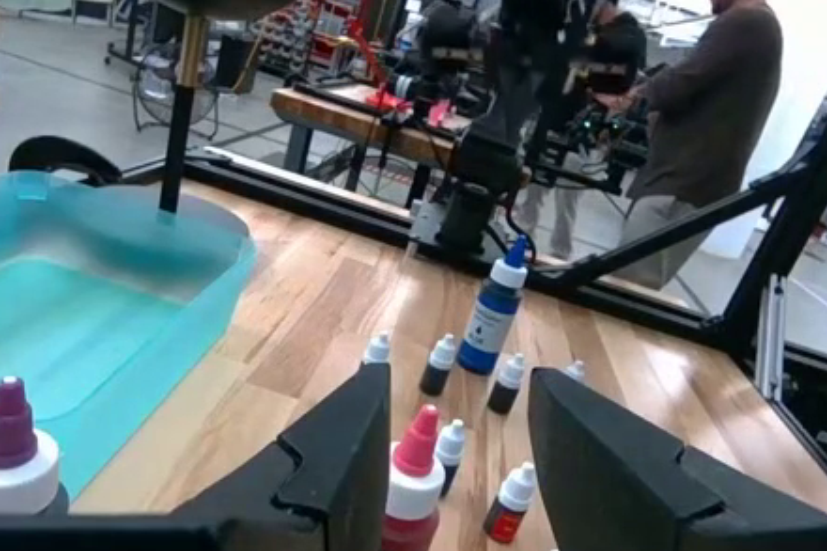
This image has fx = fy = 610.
**If a robot correctly reported which side of the taller blue bottle at 500,314 the purple-tipped bottle at 4,459 is on, what did it report, left or right?
A) right B) left**
B) left

**After mirroring the image horizontally, which of the two has the larger x coordinate, the taller blue bottle at 500,314 or the purple-tipped bottle at 4,459?
A) the taller blue bottle B) the purple-tipped bottle**
B) the purple-tipped bottle

**Viewing this photo on a small screen that starts at the top and scrolls down, which of the purple-tipped bottle at 4,459 or the taller blue bottle at 500,314 comes into view last?
A) the taller blue bottle B) the purple-tipped bottle**
B) the purple-tipped bottle

**If this photo were converted to a disparity image with closer points shown lighter, which would be lighter, the taller blue bottle at 500,314 or the purple-tipped bottle at 4,459?
A) the taller blue bottle B) the purple-tipped bottle**
B) the purple-tipped bottle

